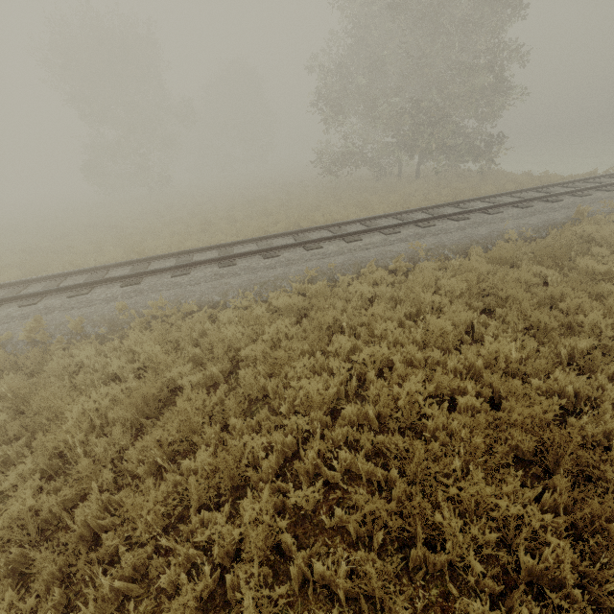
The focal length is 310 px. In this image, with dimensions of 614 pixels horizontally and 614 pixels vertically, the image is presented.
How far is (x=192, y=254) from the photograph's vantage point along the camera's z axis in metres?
10.7

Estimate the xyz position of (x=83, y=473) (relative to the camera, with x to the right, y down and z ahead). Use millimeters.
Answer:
(-2818, 2103, 3879)

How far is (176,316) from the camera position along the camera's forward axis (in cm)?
735

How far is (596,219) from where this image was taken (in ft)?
32.7

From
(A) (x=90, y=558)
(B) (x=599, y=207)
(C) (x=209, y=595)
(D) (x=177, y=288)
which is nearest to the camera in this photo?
(C) (x=209, y=595)

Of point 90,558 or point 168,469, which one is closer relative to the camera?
point 90,558

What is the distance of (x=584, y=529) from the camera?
280cm

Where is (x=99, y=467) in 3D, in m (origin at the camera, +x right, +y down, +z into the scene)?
(-2.78, 2.15, 4.11)

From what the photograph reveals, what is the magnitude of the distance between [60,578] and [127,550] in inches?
24.8

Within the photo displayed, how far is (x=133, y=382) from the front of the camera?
5.48 metres

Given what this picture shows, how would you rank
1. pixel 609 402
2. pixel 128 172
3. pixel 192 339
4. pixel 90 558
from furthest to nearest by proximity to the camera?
pixel 128 172 > pixel 192 339 > pixel 609 402 > pixel 90 558

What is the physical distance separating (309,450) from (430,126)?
19.4 meters

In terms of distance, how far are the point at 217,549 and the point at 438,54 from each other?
2287 centimetres

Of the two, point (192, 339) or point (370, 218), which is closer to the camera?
point (192, 339)

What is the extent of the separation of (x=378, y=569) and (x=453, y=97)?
21046 millimetres

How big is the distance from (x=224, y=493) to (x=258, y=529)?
0.92 m

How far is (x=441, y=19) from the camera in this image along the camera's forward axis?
1641 centimetres

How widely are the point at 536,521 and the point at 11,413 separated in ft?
24.7

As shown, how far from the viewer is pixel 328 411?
459 centimetres

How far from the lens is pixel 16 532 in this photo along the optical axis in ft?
10.9

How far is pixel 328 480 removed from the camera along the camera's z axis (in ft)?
12.5

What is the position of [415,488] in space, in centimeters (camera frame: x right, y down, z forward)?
(119, 200, 337)

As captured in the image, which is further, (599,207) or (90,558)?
(599,207)
